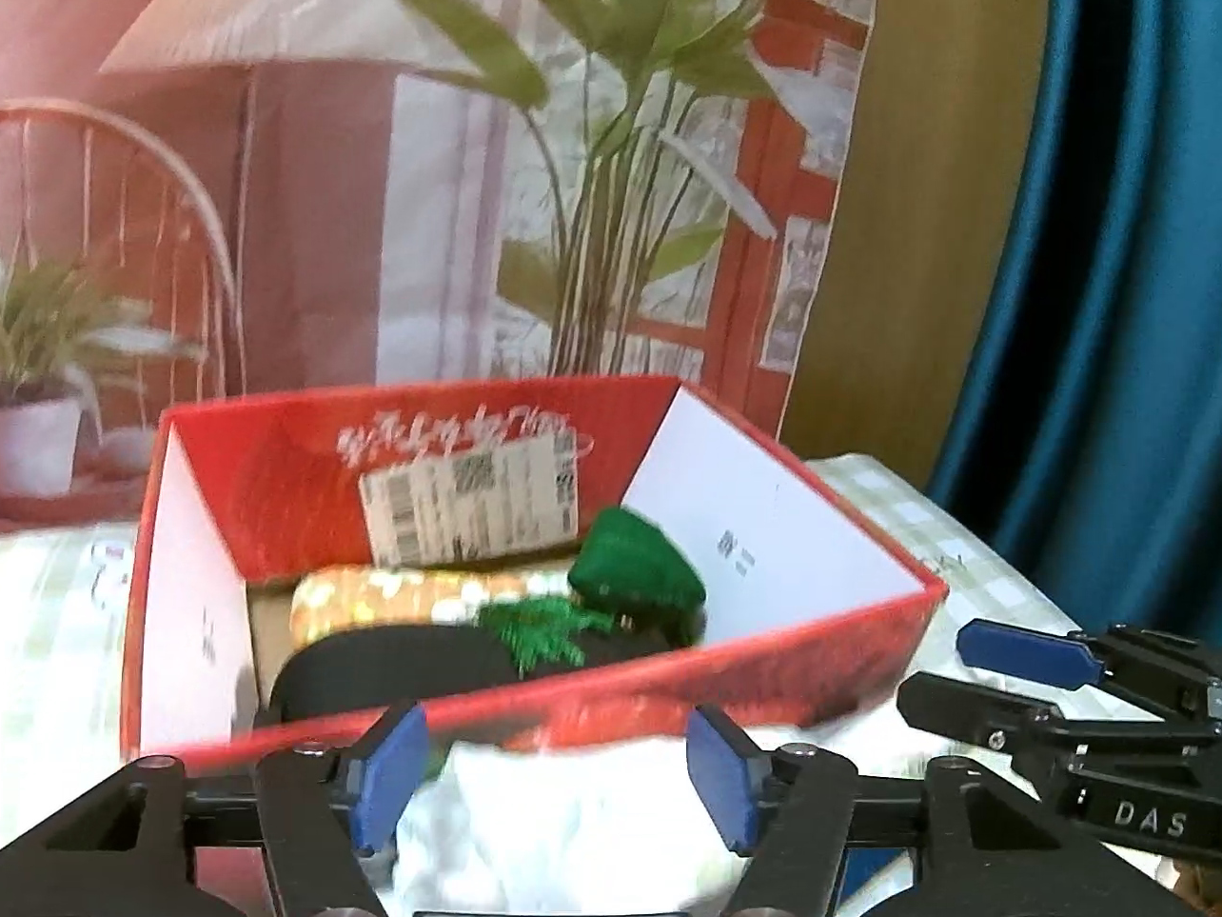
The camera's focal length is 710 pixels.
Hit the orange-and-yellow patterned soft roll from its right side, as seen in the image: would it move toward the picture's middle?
No
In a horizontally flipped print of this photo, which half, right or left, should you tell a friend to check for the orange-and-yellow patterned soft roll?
Right
